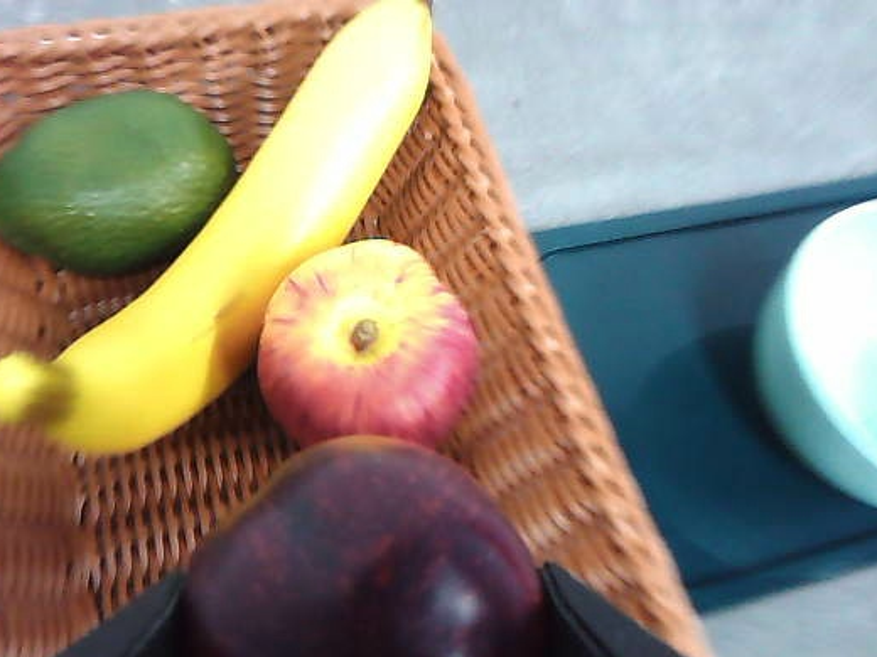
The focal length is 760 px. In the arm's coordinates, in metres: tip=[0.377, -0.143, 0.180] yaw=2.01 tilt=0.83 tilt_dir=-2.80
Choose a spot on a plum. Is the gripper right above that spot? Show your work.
Plum: at (366, 622)
Going straight down, the gripper lands at: (373, 589)
Offset right in the picture ≈ -0.003 m
Offset up in the picture ≈ -0.009 m
Picture right, in the arm's axes = (cos(yaw), sin(yaw)) = (cos(2.01), sin(2.01)) = (-0.425, 0.905)
Picture up, in the arm's axes = (-sin(yaw), cos(yaw)) = (-0.905, -0.425)
Move = offset right * picture right + offset up * picture up = -0.003 * (-0.425, 0.905) + (-0.009) * (-0.905, -0.425) = (0.009, 0.001) m
Target = tip + move = (0.377, -0.143) + (0.009, 0.001) = (0.386, -0.142) m
Length of the move = sqrt(0.009^2 + 0.001^2) = 0.009 m
Lined up (within 0.02 m)? 0.009 < 0.02, so yes
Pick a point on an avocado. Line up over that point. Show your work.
Avocado: at (110, 179)
Going straight down, the gripper lands at: (373, 589)
Offset right in the picture ≈ -0.078 m
Offset up in the picture ≈ 0.152 m
Picture right, in the arm's axes = (cos(yaw), sin(yaw)) = (cos(2.01), sin(2.01)) = (-0.425, 0.905)
Picture up, in the arm's axes = (-sin(yaw), cos(yaw)) = (-0.905, -0.425)
Move = offset right * picture right + offset up * picture up = -0.078 * (-0.425, 0.905) + 0.152 * (-0.905, -0.425) = (-0.104, -0.135) m
Target = tip + move = (0.377, -0.143) + (-0.104, -0.135) = (0.273, -0.278) m
Length of the move = sqrt((-0.104)^2 + (-0.135)^2) = 0.170 m
Lined up already (within 0.02 m)? 0.170 >= 0.02, so no
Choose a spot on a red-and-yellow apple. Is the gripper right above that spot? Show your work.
Red-and-yellow apple: at (366, 342)
Going straight down, the gripper lands at: (373, 589)
Offset right in the picture ≈ 0.007 m
Offset up in the picture ≈ 0.090 m
Picture right, in the arm's axes = (cos(yaw), sin(yaw)) = (cos(2.01), sin(2.01)) = (-0.425, 0.905)
Picture up, in the arm's axes = (-sin(yaw), cos(yaw)) = (-0.905, -0.425)
Move = offset right * picture right + offset up * picture up = 0.007 * (-0.425, 0.905) + 0.090 * (-0.905, -0.425) = (-0.084, -0.032) m
Target = tip + move = (0.377, -0.143) + (-0.084, -0.032) = (0.293, -0.175) m
Length of the move = sqrt((-0.084)^2 + (-0.032)^2) = 0.090 m
Lined up (within 0.02 m)? 0.090 >= 0.02, so no
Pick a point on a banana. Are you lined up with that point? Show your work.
Banana: at (228, 253)
Going straight down, the gripper lands at: (373, 589)
Offset right in the picture ≈ -0.038 m
Offset up in the picture ≈ 0.131 m
Picture right, in the arm's axes = (cos(yaw), sin(yaw)) = (cos(2.01), sin(2.01)) = (-0.425, 0.905)
Picture up, in the arm's axes = (-sin(yaw), cos(yaw)) = (-0.905, -0.425)
Move = offset right * picture right + offset up * picture up = -0.038 * (-0.425, 0.905) + 0.131 * (-0.905, -0.425) = (-0.102, -0.090) m
Target = tip + move = (0.377, -0.143) + (-0.102, -0.090) = (0.275, -0.233) m
Length of the move = sqrt((-0.102)^2 + (-0.090)^2) = 0.136 m
Lined up (within 0.02 m)? 0.136 >= 0.02, so no
